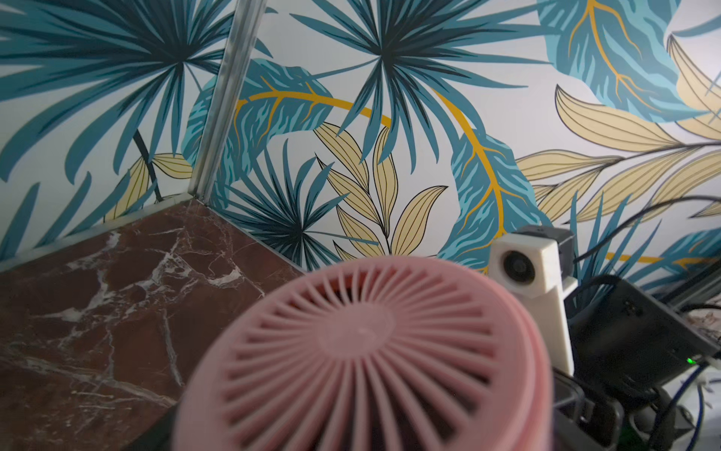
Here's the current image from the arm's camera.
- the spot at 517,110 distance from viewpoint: 0.469 m.
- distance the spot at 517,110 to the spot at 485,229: 0.230 m.
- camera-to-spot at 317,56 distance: 0.497 m.
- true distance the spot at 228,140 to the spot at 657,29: 0.809 m.
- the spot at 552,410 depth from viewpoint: 0.061 m.
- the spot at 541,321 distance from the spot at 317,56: 0.537 m.
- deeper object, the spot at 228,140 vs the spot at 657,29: The spot at 228,140.
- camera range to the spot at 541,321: 0.158 m.
